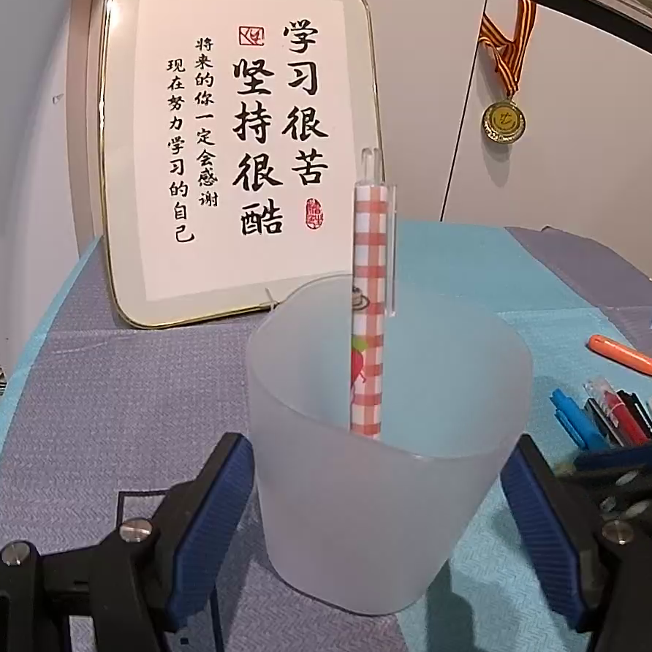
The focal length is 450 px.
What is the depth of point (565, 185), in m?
0.667
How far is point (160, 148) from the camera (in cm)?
22.5
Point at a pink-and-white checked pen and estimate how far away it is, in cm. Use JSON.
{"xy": [373, 200], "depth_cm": 10.3}
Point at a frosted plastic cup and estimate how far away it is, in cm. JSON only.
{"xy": [362, 520], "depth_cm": 9.7}
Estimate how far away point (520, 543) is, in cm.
16.6
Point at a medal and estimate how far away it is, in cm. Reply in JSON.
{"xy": [503, 121], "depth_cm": 57.5}
